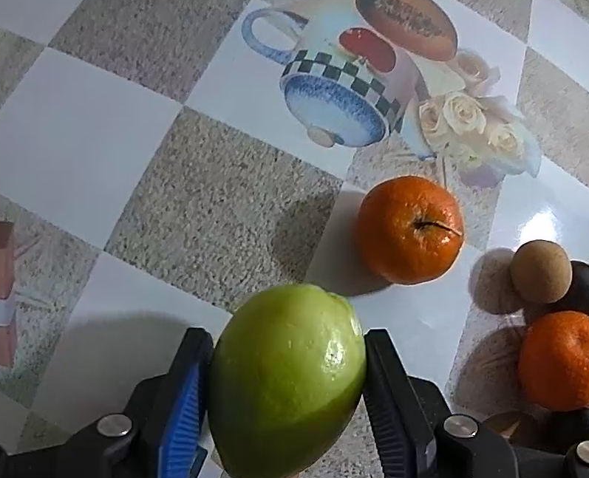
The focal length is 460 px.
what is distance of the green mango @ (288, 383) to the camera
Give it in metres. Number only.
Answer:
0.097
Looking at this photo, is point (354, 21) or the checkered tabletop @ (36, 114) farther from where the picture was taken?
Answer:
point (354, 21)
Of the two, point (113, 363) and point (327, 202), which is closest to the camera?
Answer:
point (113, 363)
